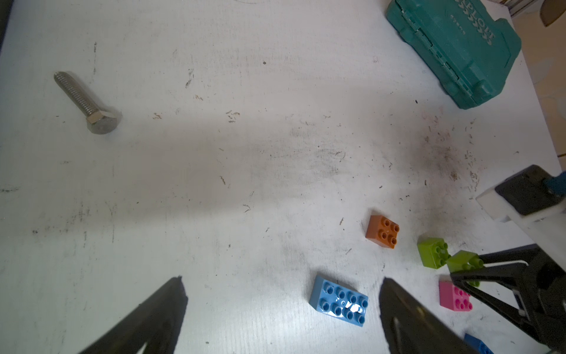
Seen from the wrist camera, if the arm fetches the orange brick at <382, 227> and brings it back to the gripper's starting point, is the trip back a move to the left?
Yes
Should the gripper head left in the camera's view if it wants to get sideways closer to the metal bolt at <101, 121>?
Yes
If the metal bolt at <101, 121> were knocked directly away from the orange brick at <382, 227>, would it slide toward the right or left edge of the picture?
Left
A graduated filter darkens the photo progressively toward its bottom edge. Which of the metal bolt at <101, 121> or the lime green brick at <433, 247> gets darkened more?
The lime green brick
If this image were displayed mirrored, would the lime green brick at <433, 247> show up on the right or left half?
Left
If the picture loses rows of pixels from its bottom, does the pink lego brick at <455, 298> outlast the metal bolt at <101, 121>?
No
